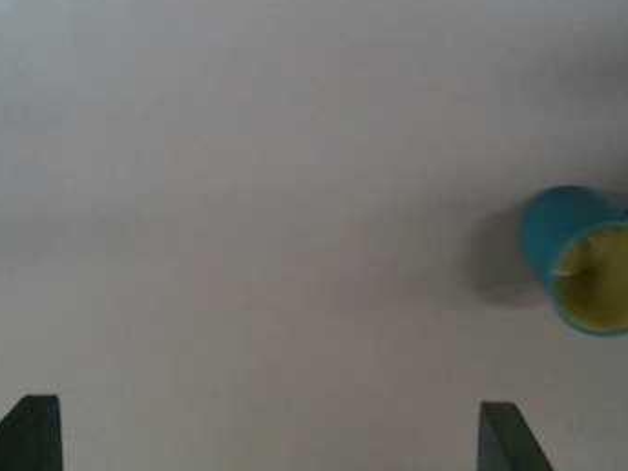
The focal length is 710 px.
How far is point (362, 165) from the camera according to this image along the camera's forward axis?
54.1cm

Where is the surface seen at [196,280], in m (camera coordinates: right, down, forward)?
(-0.095, 0.035, 0.574)

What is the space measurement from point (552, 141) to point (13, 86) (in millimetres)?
410

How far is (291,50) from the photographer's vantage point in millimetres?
513

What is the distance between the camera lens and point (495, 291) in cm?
57.4

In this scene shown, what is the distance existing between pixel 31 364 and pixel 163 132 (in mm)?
232

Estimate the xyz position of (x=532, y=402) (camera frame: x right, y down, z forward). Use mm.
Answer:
(183, 139, 606)

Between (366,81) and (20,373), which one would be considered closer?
(366,81)

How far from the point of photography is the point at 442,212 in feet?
1.812

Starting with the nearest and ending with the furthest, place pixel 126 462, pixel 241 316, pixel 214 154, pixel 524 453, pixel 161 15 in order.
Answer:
pixel 524 453 < pixel 161 15 < pixel 214 154 < pixel 241 316 < pixel 126 462

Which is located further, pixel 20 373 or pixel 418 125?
pixel 20 373

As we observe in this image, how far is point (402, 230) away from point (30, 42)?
316 mm

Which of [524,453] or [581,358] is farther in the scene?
[581,358]

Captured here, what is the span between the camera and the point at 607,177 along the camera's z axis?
541 millimetres

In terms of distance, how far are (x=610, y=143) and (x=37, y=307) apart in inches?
18.62

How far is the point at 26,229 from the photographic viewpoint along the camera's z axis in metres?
0.563

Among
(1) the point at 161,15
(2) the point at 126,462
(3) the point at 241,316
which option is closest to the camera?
(1) the point at 161,15

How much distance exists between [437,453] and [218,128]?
0.334m

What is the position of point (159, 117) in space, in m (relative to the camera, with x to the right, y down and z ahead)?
(-0.117, -0.090, 0.531)

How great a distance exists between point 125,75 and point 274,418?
30.9cm

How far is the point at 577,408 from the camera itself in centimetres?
60.7

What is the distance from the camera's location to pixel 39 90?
526mm

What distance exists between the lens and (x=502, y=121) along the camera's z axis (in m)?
0.528
